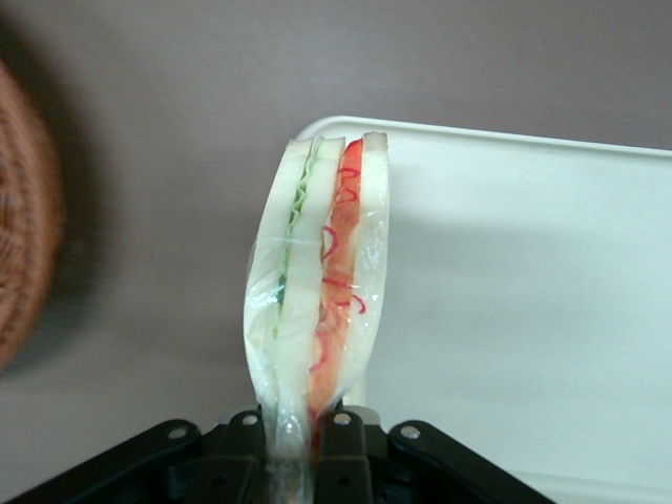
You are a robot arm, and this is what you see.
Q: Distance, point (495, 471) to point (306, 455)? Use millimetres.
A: Approx. 51mm.
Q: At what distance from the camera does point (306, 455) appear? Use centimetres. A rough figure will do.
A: Approx. 12cm.
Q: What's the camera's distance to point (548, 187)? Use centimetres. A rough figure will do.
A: Approx. 26cm.
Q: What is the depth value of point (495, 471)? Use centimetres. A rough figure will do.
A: Approx. 9cm.
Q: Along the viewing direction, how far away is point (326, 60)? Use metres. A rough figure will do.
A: Approx. 0.25m.
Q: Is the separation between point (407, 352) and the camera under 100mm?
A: No.
